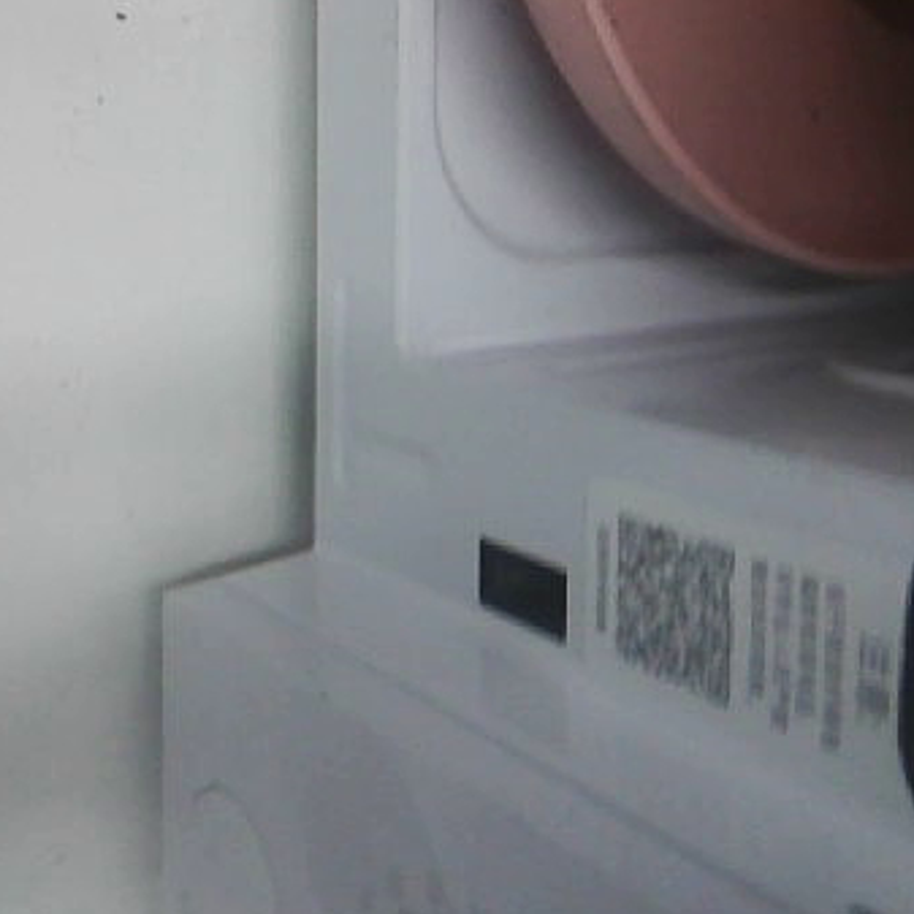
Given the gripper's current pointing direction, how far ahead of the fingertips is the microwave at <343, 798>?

Around 5.3 cm to go.

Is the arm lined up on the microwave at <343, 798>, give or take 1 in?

No.

